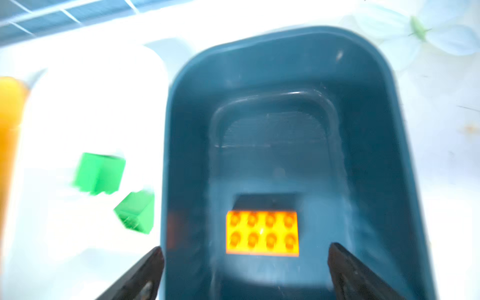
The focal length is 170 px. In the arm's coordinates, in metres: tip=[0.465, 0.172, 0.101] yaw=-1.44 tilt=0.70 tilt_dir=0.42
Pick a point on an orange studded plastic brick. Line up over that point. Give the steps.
Orange studded plastic brick: at (260, 232)
Where the gripper would land: (257, 229)
Error right in the image ≈ 0.003 m
Error up in the image ≈ -0.002 m
Image right, in the arm's axes = (cos(yaw), sin(yaw)) = (cos(-1.44), sin(-1.44)) = (0.130, -0.991)
Image up, in the arm's axes = (-sin(yaw), cos(yaw)) = (0.991, 0.130)
Move = error right × image right + error up × image up = 0.003 × (0.130, -0.991) + (-0.002) × (0.991, 0.130) = (-0.002, -0.003) m
New position = tip + move = (0.465, 0.172) + (-0.002, -0.003) = (0.463, 0.169) m
Distance to move = √((-0.002)² + (-0.003)²) = 0.004 m
Already lined up (within 0.02 m)? 0.004 < 0.02, so yes
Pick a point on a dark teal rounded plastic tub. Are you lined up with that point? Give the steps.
Dark teal rounded plastic tub: at (285, 132)
Where the gripper would land: (257, 229)
Error right in the image ≈ 0.030 m
Error up in the image ≈ 0.088 m
Image right, in the arm's axes = (cos(yaw), sin(yaw)) = (cos(-1.44), sin(-1.44)) = (0.130, -0.991)
Image up, in the arm's axes = (-sin(yaw), cos(yaw)) = (0.991, 0.130)
Move = error right × image right + error up × image up = 0.030 × (0.130, -0.991) + 0.088 × (0.991, 0.130) = (0.091, -0.018) m
New position = tip + move = (0.465, 0.172) + (0.091, -0.018) = (0.556, 0.154) m
Distance to move = √(0.091² + (-0.018)²) = 0.093 m
Lined up (within 0.02 m)? 0.093 ≥ 0.02, so no
